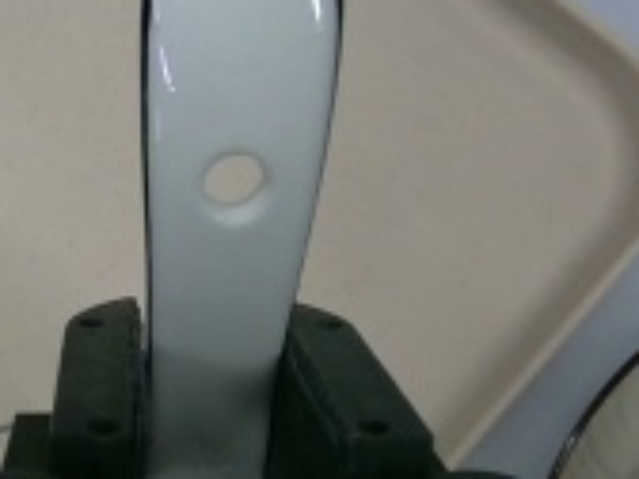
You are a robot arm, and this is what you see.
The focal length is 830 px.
Tell me the distance from the camera to the spoon at <230, 245>.
The distance from the camera to the spoon at <230, 245> is 88 mm.
Is the camera more than 90 mm away from the spot at <367, 131>? Reply YES or NO.
YES.
is the camera less than 100 mm away from the spot at <572, 218>
Reply YES or NO.
NO.
How do the spot at <325, 317> and the spot at <637, 298> compare, which is closer to the camera?
Between the spot at <325, 317> and the spot at <637, 298>, the one closer to the camera is the spot at <325, 317>.
Where along the depth axis is the spot at <348, 241>, counting from the camera?
The scene depth at the spot at <348, 241> is 209 mm.
